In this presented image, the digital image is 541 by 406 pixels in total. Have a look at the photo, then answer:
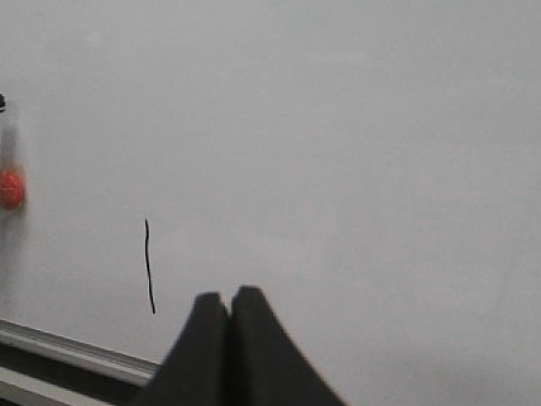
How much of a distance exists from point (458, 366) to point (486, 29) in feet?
0.551

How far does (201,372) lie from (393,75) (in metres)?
0.235

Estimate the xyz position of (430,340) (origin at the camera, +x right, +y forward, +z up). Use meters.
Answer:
(0.082, 0.331, -0.071)

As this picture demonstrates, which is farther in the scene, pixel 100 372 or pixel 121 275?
pixel 100 372

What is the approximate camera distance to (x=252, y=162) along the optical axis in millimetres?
342

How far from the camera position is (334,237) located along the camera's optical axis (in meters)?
0.335

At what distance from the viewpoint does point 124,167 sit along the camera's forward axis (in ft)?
1.257

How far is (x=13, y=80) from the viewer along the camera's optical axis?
0.401 metres

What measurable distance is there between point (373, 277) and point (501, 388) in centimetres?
8.0

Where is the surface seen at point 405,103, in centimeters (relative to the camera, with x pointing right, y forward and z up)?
(6.4, 29.6, 4.8)

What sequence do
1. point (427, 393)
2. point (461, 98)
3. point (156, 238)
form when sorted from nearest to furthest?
point (461, 98)
point (427, 393)
point (156, 238)

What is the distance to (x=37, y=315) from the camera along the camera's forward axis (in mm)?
471

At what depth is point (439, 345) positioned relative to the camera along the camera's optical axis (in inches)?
13.00

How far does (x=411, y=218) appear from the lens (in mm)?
314

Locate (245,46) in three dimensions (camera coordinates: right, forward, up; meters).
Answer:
(-0.013, 0.320, 0.082)

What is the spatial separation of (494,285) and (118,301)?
9.61 inches

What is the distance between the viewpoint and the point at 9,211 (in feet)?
1.465

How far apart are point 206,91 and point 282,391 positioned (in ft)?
0.903

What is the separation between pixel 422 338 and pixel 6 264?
0.312 m

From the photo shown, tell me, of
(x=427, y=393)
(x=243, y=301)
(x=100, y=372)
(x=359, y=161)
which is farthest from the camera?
(x=100, y=372)

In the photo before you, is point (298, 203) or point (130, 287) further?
point (130, 287)

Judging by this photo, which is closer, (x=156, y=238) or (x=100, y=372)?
(x=156, y=238)

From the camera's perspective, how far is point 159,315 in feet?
1.353
